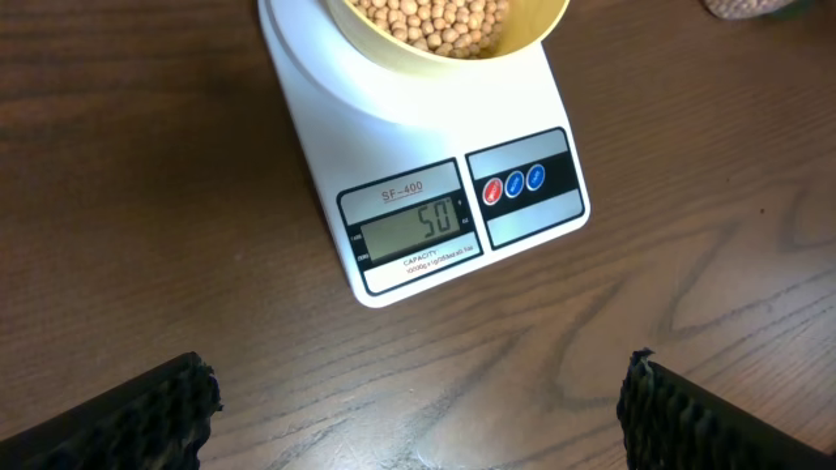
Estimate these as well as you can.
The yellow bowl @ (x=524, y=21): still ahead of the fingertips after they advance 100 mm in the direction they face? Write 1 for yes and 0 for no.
1
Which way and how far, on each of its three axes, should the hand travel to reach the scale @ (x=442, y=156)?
11 mm right; 11 mm up; 150 mm forward.
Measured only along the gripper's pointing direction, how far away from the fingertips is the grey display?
131 mm.
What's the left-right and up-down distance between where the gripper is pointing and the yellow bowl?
51 mm right; 75 mm up.
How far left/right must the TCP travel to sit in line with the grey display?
1 mm right.
